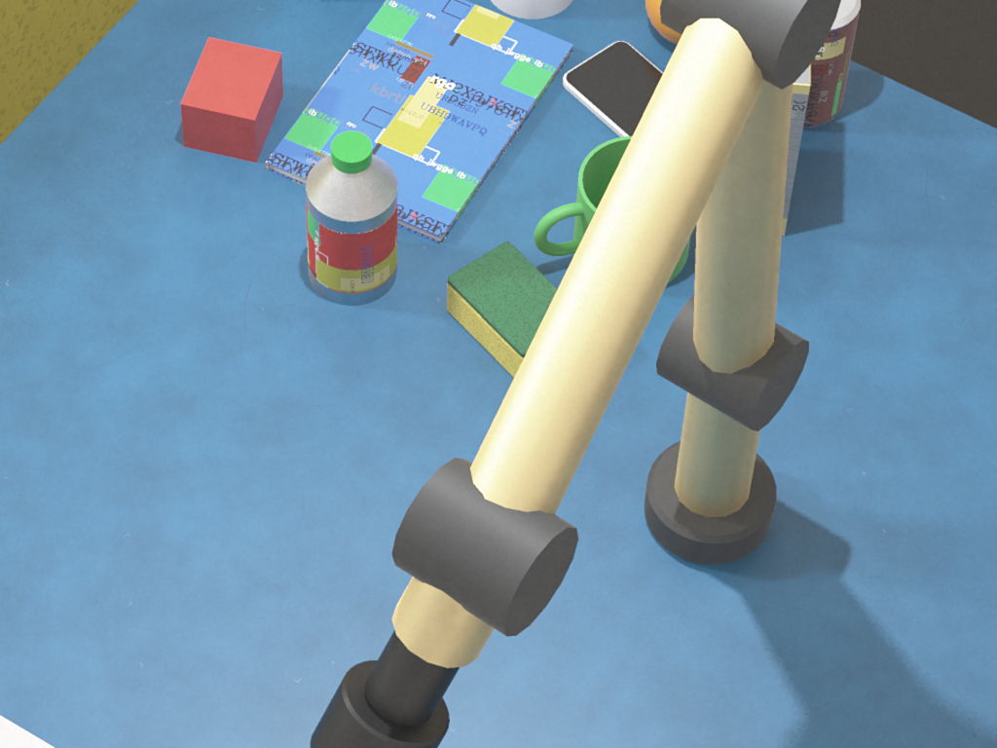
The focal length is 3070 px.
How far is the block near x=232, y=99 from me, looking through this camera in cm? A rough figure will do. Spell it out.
Two hundred thirty-seven centimetres.
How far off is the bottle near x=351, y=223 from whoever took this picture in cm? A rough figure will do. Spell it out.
Two hundred twenty-four centimetres.
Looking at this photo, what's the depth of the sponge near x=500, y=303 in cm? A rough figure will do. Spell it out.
Two hundred twenty-eight centimetres.
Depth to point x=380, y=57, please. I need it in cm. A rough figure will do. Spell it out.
Two hundred forty-six centimetres.
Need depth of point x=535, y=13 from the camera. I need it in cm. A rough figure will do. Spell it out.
Two hundred fifty centimetres.
